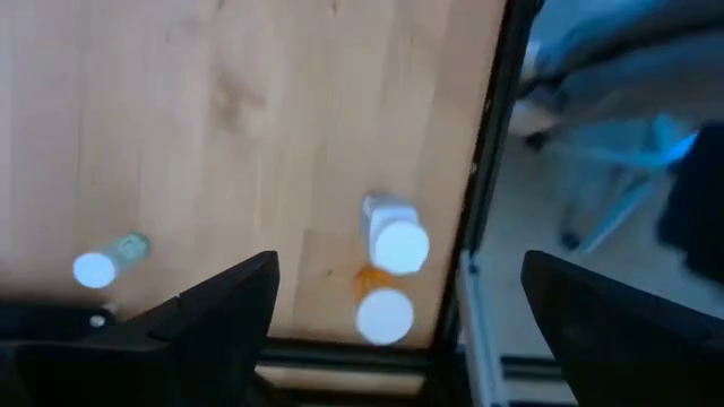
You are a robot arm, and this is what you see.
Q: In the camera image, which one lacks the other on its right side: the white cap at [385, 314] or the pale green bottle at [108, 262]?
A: the white cap
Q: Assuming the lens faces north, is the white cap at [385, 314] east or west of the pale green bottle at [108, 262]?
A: east
